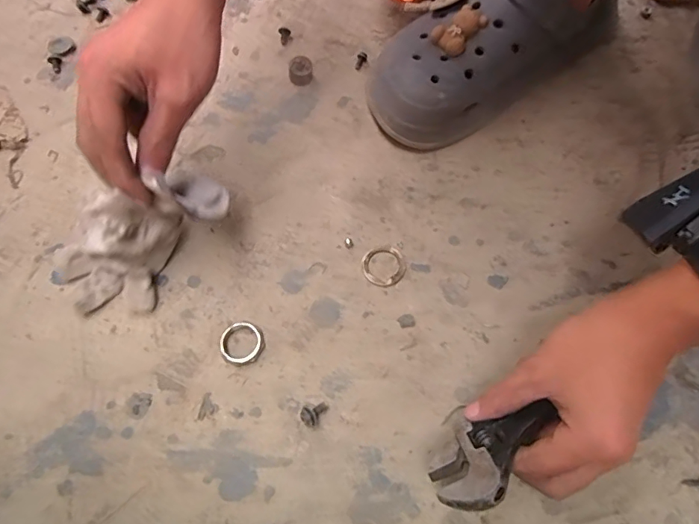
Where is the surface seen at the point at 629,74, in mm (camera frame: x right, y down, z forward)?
(265, -177, 454)

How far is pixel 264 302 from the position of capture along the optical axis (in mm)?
373

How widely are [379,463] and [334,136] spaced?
277 millimetres

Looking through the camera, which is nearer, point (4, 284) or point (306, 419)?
point (306, 419)

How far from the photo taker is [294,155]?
16.89 inches

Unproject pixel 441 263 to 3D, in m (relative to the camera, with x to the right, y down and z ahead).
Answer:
(0.073, 0.001, 0.383)

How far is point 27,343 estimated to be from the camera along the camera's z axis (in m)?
0.364

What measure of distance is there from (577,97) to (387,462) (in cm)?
36.5

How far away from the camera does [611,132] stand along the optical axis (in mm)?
428

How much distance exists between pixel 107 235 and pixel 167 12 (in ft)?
0.491

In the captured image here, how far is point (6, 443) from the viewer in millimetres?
334

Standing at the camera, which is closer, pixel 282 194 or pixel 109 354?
pixel 109 354

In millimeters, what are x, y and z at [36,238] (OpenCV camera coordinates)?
(-260, -19, 398)

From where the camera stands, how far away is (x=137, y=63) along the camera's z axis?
0.279m

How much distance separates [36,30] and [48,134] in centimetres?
14.4

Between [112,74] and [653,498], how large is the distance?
427mm

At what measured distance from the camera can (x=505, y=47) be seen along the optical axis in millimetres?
396

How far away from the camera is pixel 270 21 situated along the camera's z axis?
49.9cm

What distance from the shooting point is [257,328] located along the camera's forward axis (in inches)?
14.29

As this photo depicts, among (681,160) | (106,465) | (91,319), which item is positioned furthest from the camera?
(681,160)

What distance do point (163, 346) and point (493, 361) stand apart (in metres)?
0.245

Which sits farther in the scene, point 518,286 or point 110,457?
point 518,286

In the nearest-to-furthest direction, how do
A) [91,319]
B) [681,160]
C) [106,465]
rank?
[106,465]
[91,319]
[681,160]
